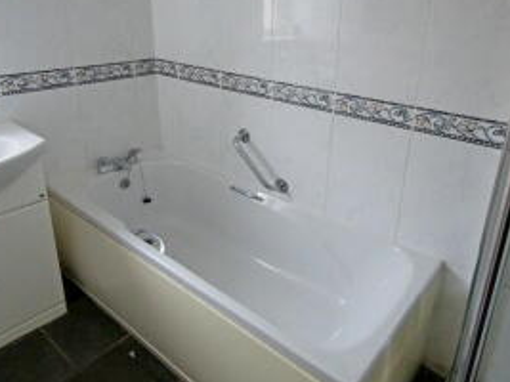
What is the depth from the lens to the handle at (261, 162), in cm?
178.5
